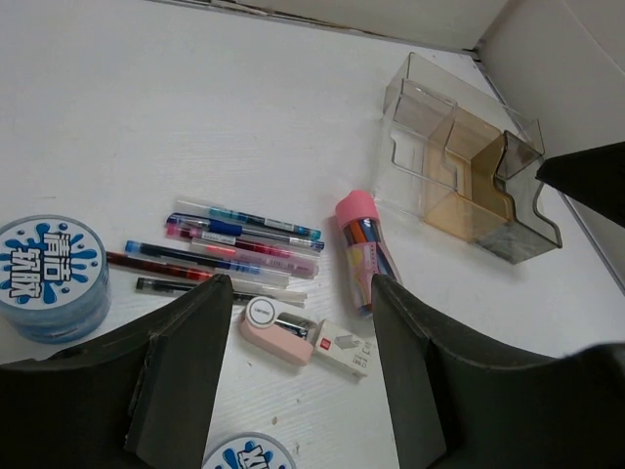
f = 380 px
Q1. how far the stapler at pixel (281, 327) from gripper fingers
(Unit: cm) Round it. Leave out the unit.
A1. 17

Q2. Distance between end-effector fingertips and the pens at pixel (236, 242)? (Unit: cm) Round it. Leave out the unit.
A2. 21

